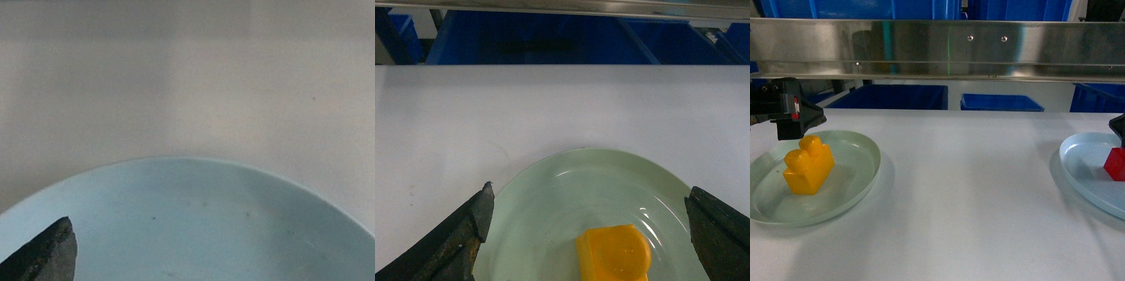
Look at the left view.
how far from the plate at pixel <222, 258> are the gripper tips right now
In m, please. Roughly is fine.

0.06 meters.

